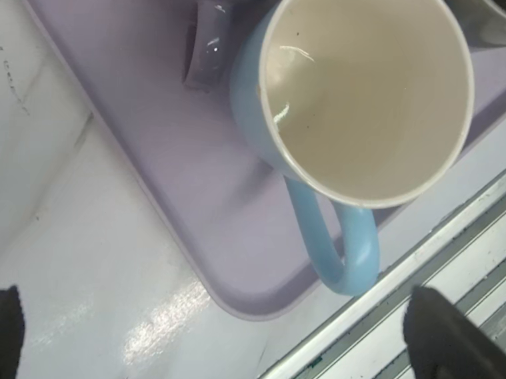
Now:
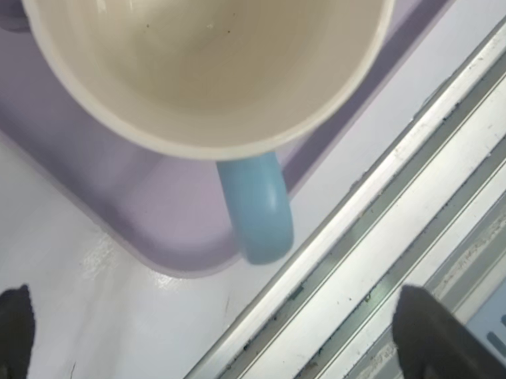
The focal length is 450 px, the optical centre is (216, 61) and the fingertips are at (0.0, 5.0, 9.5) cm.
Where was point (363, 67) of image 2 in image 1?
[442, 172]
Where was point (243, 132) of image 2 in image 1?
[348, 189]
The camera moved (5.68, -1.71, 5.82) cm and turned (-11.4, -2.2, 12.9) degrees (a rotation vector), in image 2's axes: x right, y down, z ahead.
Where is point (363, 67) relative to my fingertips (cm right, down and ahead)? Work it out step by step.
In image 1: (442, 172)
Lens distortion: small
Without the rotation = (442, 172) rotated by (11.4, 2.2, -12.9) degrees = (469, 28)
Disparity in x = 469 - 363 = 106 px
Pixels from centre = 469 - 216 = 253 px
Depth = (focal length * move right - pixels from centre * move ahead) / disparity = (450 * 5.68 - 253 * 5.82) / 106 = (2556 - 1472.46) / 106 = 1083.54 / 106 = 10.2 cm
Right of the camera = (x - centre x) * depth / focal length = (363 - 216) * 10.2 / 450 = 3.3 cm
Down from the camera = (y - centre y) * depth / focal length = (67 - 61) * 10.2 / 450 = 0.1 cm
From the fingertips = (right, down, depth) - fingertips = (3.3, 0.1, 10.2) - (0.0, 5.0, 9.5) = (3.3, -4.9, 0.7) cm
Would closing now pinch that exact spot? no
